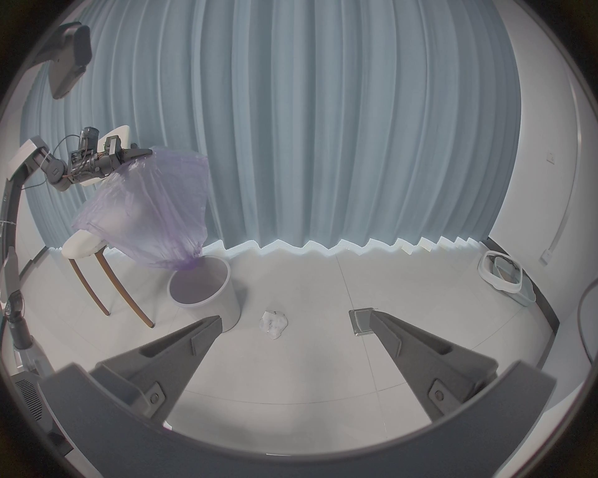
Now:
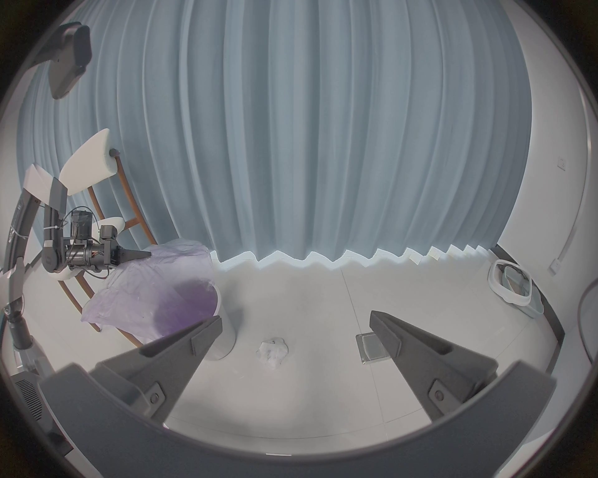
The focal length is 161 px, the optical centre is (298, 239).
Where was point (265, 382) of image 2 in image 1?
[266, 351]
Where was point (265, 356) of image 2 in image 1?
[267, 325]
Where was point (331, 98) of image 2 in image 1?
[325, 104]
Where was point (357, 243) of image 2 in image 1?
[351, 233]
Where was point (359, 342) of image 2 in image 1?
[352, 316]
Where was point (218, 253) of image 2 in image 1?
[224, 242]
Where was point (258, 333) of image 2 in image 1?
[261, 309]
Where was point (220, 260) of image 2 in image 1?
[226, 247]
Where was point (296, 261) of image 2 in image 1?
[294, 249]
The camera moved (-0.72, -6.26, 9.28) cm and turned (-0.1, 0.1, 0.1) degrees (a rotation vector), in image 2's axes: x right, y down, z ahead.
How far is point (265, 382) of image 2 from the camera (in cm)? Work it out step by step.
In image 1: (266, 351)
Lens distortion: too large to triangulate
Depth ~ 41.2 cm
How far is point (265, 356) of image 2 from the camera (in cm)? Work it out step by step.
In image 1: (267, 325)
Lens distortion: too large to triangulate
Depth ~ 44.1 cm
